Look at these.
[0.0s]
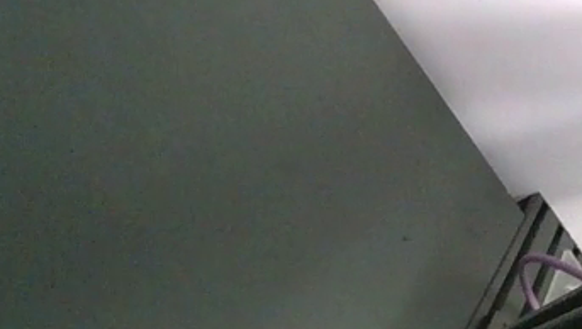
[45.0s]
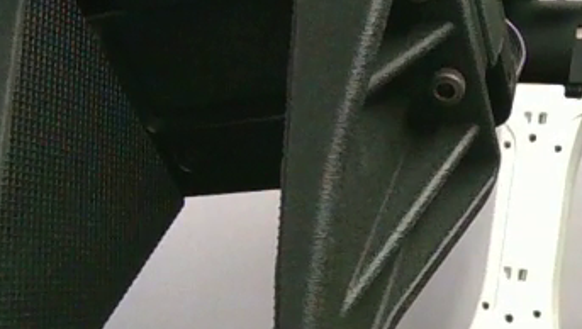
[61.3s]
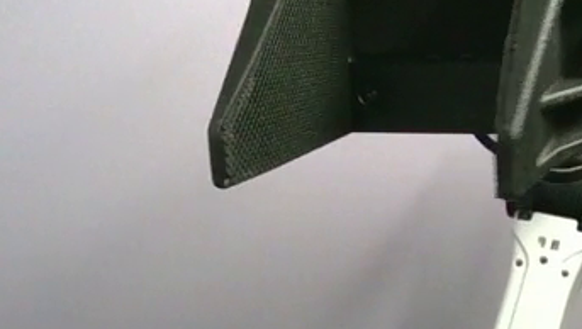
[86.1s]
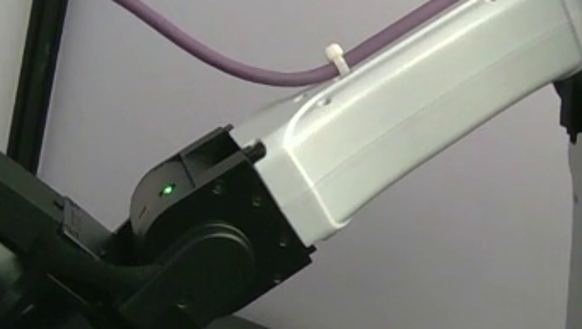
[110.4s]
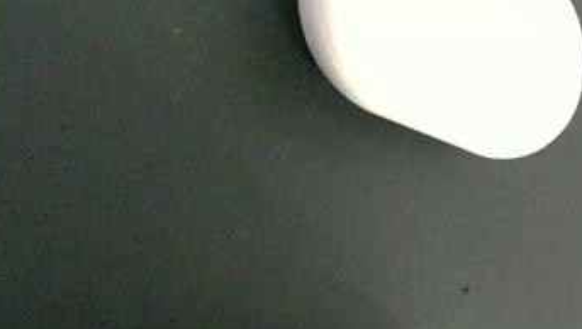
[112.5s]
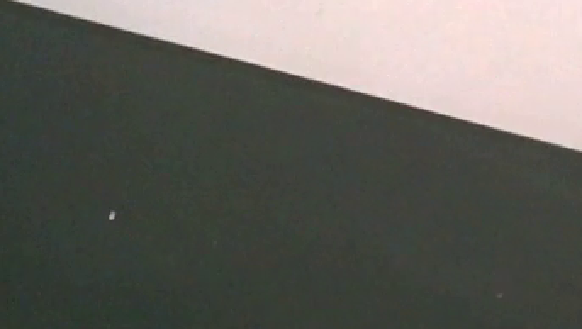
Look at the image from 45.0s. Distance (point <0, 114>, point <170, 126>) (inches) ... 1.7
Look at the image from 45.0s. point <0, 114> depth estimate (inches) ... 5.5
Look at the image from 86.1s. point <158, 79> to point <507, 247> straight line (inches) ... 18.4
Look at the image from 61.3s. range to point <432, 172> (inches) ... 30.3
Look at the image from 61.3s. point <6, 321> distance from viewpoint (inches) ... 34.5
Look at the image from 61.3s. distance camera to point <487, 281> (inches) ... 30.5
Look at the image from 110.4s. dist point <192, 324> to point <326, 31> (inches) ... 2.0
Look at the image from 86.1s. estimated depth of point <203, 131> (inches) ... 36.4
